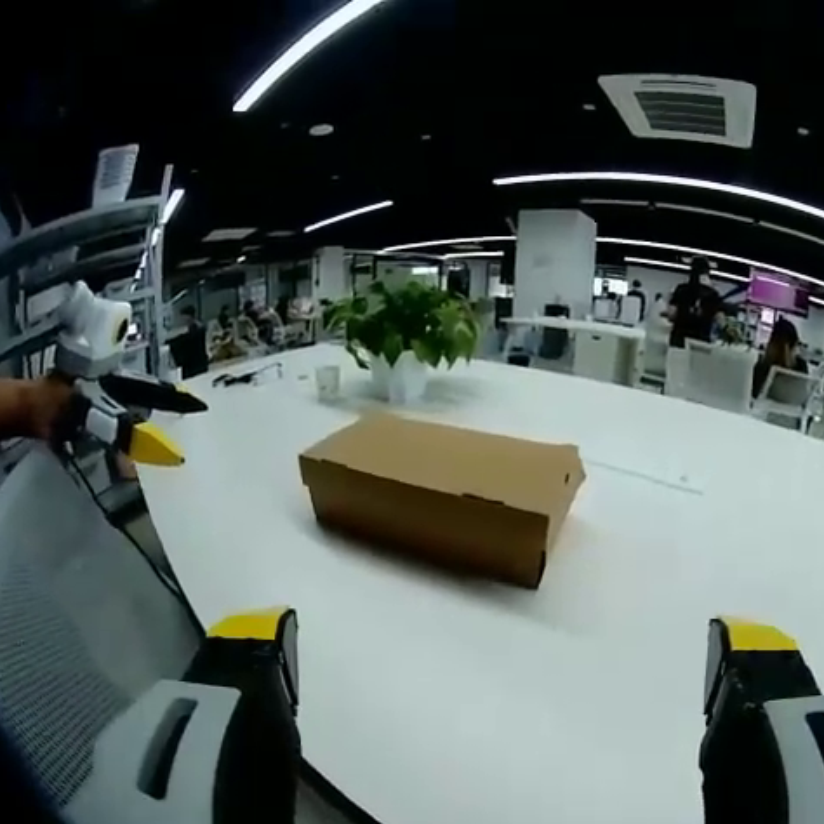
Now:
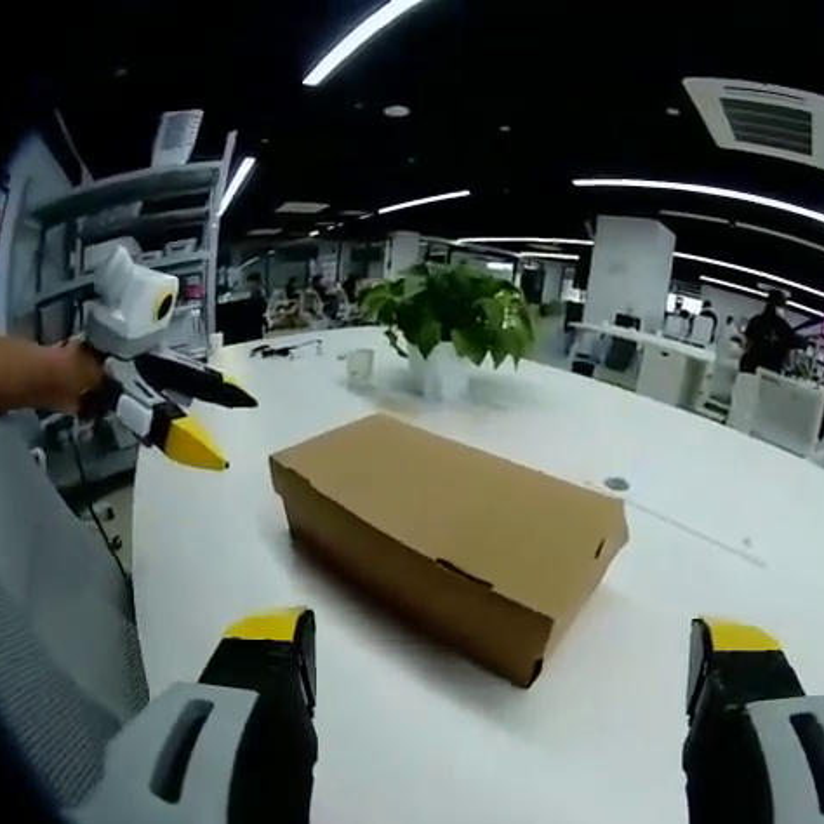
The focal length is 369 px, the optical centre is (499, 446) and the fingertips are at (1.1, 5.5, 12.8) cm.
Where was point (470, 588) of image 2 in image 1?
[483, 511]
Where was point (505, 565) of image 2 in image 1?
[507, 492]
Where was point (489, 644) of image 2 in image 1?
[500, 557]
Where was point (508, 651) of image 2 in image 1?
[517, 556]
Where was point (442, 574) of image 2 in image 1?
[460, 507]
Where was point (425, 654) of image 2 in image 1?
[451, 580]
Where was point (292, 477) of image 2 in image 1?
[325, 466]
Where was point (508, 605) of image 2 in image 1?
[515, 518]
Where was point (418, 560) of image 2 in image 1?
[439, 502]
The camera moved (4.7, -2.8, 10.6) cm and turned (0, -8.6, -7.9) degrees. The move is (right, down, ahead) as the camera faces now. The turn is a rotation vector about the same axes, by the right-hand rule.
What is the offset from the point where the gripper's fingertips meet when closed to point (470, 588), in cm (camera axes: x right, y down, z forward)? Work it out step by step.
Same point in image 1: (483, 511)
Lens distortion: too large to triangulate
Depth ≈ 20.6 cm
Right of the camera ≈ -1.7 cm
Down from the camera ≈ 8.4 cm
Offset = (right, down, depth) - fingertips = (-1.7, 8.4, 20.6) - (1.1, 5.5, 12.8) = (-2.8, 2.9, 7.8) cm
Between the fingers? no
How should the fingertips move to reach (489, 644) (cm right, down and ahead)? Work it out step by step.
Same point in image 1: (500, 557)
Lens distortion: too large to triangulate
Depth ≈ 22.2 cm
Right of the camera ≈ -0.7 cm
Down from the camera ≈ 13.3 cm
Offset = (right, down, depth) - fingertips = (-0.7, 13.3, 22.2) - (1.1, 5.5, 12.8) = (-1.8, 7.8, 9.4) cm
Between the fingers? no
